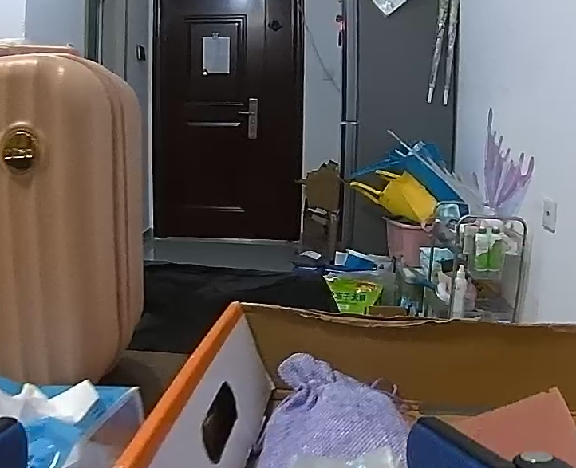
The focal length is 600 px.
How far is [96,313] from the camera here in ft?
1.201

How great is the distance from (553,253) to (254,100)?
3.341 metres

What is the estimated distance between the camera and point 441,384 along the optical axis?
1.325 feet

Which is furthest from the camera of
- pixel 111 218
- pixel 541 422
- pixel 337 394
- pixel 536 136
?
pixel 536 136

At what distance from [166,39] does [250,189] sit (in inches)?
55.27

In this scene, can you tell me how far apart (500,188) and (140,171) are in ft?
6.580

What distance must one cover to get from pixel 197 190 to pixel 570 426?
15.329 ft

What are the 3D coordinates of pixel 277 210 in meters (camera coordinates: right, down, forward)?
(-0.086, -0.193, 4.825)

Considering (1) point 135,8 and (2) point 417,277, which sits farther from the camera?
(1) point 135,8

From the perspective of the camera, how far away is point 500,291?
6.570 feet

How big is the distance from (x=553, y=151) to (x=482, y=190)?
0.743m

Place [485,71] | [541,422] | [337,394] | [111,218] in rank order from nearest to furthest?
[541,422], [337,394], [111,218], [485,71]

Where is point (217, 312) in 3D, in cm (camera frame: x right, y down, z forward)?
(-14.2, 15.9, 119.1)

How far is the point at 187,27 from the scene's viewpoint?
4.573 m

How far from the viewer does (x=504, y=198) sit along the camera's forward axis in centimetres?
218.9

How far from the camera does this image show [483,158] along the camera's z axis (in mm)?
2451

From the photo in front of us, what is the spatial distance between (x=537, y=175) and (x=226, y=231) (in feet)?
10.775

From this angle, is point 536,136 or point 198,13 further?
point 198,13

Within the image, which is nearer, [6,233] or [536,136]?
[6,233]

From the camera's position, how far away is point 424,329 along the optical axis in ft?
1.314

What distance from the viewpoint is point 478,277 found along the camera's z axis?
6.286 feet

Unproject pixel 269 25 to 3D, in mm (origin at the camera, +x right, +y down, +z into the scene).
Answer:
(-121, -1656, 4556)

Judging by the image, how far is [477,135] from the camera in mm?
2533
